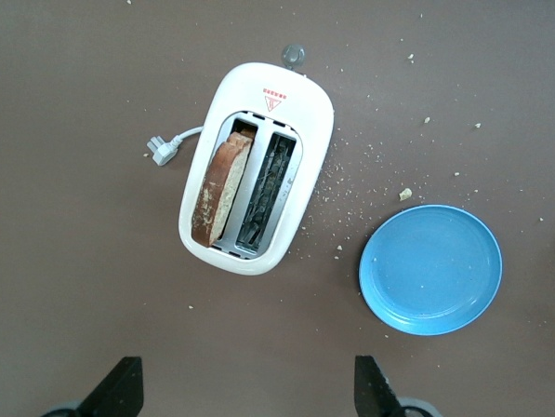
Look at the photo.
**Question:** how far ahead of the gripper tips is the blue plate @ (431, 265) along its axis
Round it.
**Answer:** 0.37 m along the approach axis.

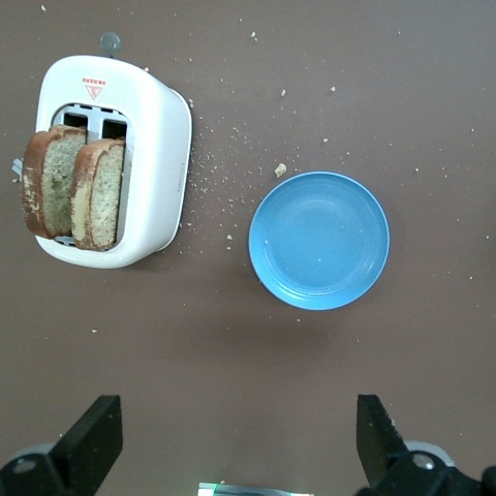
**Question:** how far ahead of the gripper tips is the blue plate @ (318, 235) along its axis
Round it.
**Answer:** 0.42 m along the approach axis.

